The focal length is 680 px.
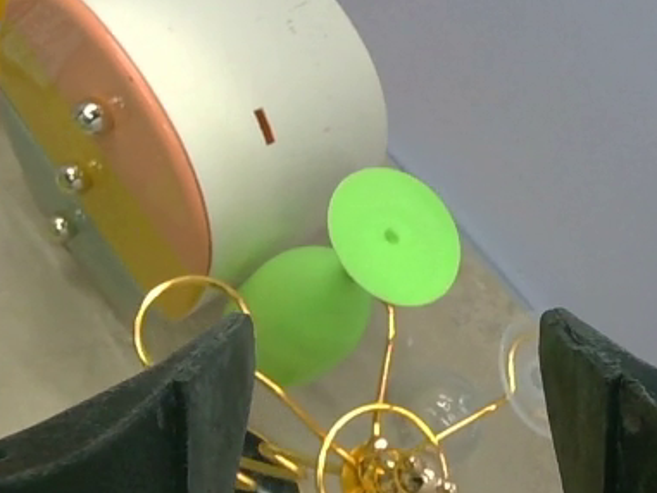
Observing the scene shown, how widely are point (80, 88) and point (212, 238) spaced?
12.2 cm

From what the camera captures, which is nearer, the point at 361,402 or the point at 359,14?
the point at 361,402

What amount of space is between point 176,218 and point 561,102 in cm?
39.4

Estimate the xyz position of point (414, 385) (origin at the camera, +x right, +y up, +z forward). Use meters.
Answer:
(0.086, -0.138, 0.669)

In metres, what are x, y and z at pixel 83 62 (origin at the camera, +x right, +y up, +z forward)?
(-0.141, 0.106, 0.407)

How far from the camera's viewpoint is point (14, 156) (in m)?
0.601

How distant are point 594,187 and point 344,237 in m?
0.416

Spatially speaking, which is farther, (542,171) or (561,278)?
(561,278)

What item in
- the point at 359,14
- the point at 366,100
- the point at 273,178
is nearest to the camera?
the point at 273,178

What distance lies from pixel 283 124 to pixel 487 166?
0.353 m

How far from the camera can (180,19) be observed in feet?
1.345

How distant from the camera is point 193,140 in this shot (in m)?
0.387

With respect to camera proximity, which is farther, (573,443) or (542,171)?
(542,171)

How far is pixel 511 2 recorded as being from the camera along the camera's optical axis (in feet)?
1.961

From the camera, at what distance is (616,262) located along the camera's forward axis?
68.5 cm

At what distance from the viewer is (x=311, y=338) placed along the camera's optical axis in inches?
15.55

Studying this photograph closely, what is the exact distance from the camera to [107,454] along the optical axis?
8.1 centimetres

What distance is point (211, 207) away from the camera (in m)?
0.398

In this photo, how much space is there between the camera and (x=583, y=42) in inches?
22.73

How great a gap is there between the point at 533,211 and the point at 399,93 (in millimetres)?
194

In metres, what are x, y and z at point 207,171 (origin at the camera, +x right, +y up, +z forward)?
(-0.067, 0.042, 0.392)

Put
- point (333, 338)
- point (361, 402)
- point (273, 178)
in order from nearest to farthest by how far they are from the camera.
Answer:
1. point (333, 338)
2. point (273, 178)
3. point (361, 402)

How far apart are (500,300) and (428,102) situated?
23.8 cm
